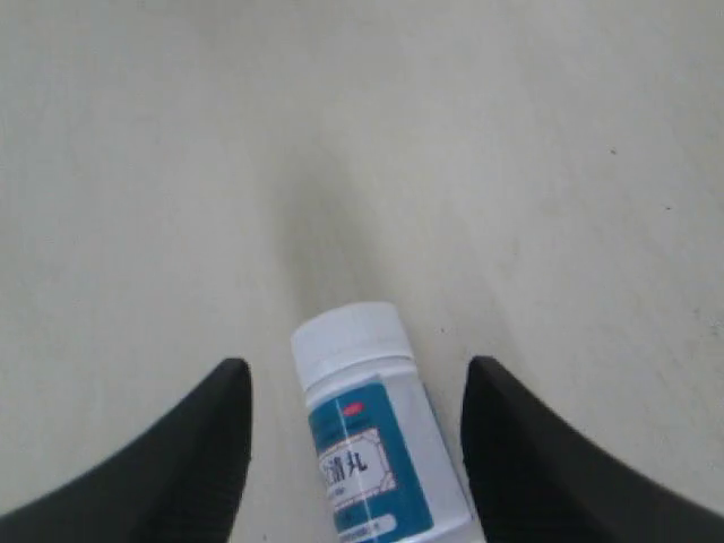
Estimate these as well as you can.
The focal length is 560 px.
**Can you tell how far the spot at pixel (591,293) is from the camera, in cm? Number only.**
19.2

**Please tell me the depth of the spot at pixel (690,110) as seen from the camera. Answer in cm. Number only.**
21.7

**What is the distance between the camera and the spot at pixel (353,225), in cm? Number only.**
21.9

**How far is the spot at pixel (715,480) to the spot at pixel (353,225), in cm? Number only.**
14.2

